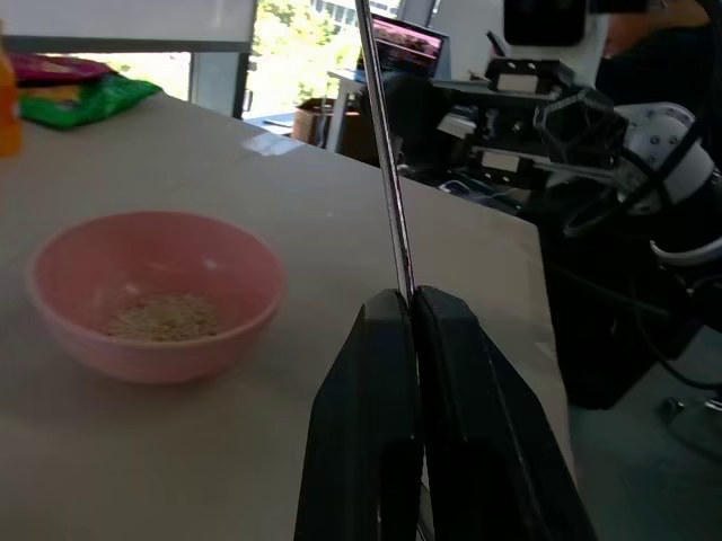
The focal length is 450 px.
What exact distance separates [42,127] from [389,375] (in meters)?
0.630

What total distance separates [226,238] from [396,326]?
263 millimetres

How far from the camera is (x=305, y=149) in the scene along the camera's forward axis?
703 millimetres

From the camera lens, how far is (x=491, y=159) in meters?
0.240

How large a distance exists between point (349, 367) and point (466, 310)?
0.026 meters

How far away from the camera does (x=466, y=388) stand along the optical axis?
0.214ft

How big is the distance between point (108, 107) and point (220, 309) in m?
0.430

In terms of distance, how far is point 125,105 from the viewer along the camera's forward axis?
2.041ft

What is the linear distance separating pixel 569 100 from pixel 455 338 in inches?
7.55

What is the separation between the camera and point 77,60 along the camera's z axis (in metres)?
0.626

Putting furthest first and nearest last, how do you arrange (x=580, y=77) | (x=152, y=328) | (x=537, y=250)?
(x=537, y=250)
(x=152, y=328)
(x=580, y=77)

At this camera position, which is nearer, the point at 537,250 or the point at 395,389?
the point at 395,389

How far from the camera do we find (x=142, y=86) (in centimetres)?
66.8

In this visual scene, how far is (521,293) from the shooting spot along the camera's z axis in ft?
1.528

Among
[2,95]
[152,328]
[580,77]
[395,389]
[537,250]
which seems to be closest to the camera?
[395,389]

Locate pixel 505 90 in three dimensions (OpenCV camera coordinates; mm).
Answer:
(76, -95, 231)

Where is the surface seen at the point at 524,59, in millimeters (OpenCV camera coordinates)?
(84, -110, 226)

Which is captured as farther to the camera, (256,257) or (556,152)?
(256,257)

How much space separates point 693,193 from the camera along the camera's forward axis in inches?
10.93

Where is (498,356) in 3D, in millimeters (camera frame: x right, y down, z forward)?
(22, 13, 71)

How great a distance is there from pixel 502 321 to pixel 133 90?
60.0cm

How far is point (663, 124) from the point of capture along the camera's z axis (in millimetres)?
271
